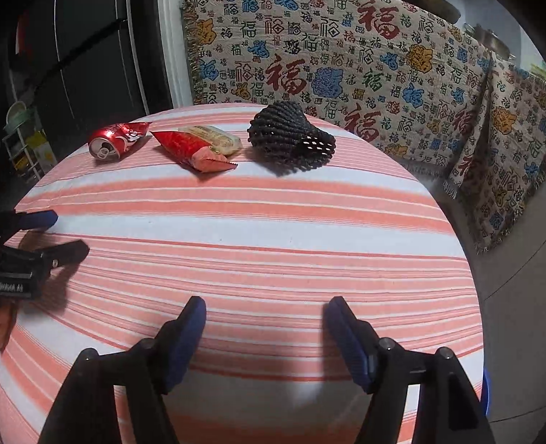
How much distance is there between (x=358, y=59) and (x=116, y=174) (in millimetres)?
566

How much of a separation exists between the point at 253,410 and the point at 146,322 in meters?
0.072

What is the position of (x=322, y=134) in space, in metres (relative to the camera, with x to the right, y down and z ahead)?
(0.043, -0.077, 0.178)

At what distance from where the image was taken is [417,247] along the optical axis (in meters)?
0.135

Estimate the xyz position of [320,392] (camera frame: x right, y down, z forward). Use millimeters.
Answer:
(22, 77, 76)

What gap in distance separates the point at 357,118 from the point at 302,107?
16.0cm

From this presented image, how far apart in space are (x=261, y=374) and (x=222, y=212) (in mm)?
107

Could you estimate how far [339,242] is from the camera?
0.449 ft

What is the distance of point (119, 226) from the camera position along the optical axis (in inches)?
5.60

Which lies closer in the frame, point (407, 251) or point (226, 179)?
point (407, 251)

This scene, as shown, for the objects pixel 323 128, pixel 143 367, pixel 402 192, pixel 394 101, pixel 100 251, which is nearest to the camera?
pixel 143 367

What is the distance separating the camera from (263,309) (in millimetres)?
106

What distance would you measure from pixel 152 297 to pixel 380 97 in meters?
0.645

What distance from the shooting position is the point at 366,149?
0.234m

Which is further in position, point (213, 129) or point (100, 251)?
point (213, 129)

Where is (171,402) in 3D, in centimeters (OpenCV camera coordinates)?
(-4.7, 8.3, 6.8)

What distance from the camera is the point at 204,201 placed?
6.33 inches

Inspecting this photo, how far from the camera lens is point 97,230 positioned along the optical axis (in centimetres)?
13.9

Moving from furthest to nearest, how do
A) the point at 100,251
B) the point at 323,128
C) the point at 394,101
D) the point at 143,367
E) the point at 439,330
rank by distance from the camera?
1. the point at 394,101
2. the point at 323,128
3. the point at 100,251
4. the point at 439,330
5. the point at 143,367

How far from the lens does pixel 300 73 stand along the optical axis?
1.535 feet

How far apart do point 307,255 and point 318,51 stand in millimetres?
533

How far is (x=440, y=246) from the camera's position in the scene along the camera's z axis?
0.447 ft

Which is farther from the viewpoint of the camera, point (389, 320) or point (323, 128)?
point (323, 128)
